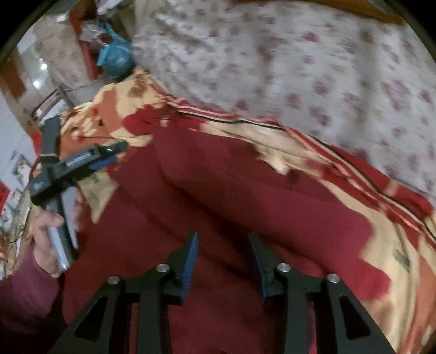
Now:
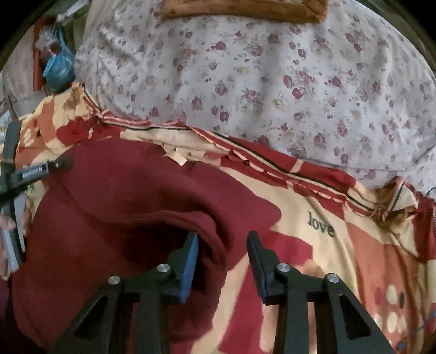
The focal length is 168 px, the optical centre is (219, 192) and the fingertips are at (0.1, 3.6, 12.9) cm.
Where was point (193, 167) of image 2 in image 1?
[298, 180]
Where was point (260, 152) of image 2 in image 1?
[360, 167]
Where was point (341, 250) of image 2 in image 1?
[410, 286]
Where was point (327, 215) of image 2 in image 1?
[407, 246]
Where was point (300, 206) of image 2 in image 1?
[388, 233]
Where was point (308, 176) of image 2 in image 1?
[398, 200]
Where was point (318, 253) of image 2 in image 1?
[394, 288]
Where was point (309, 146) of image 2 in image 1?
[403, 166]
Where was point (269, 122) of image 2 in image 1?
[370, 135]
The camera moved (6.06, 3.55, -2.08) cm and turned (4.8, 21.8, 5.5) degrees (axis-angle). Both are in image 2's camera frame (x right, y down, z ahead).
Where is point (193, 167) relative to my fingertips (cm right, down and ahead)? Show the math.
Match in image 1: (298, 180)
Lens distortion: too large to triangulate
Estimated depth: about 27.4 cm
Right of the camera = (x - centre x) * depth / focal length = (193 - 219) * 27.4 / 168 = -4.2 cm
Down from the camera = (y - centre y) * depth / focal length = (167 - 192) * 27.4 / 168 = -4.1 cm
From the fingertips = (right, down, depth) - fingertips = (-4.2, -4.1, 27.4) - (0.1, 3.6, 12.9) = (-4.3, -7.7, 14.5) cm
Would closing now pinch that exact spot? no
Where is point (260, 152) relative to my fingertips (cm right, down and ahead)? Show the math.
Match in image 1: (360, 167)
Lens distortion: too large to triangulate
Estimated depth: about 29.8 cm
Right of the camera: about 7.6 cm
Down from the camera: about -7.5 cm
From the fingertips = (right, down, depth) - fingertips = (7.6, -7.5, 29.8) - (0.1, 3.6, 12.9) = (7.5, -11.1, 16.9) cm
Would closing now pinch that exact spot? no
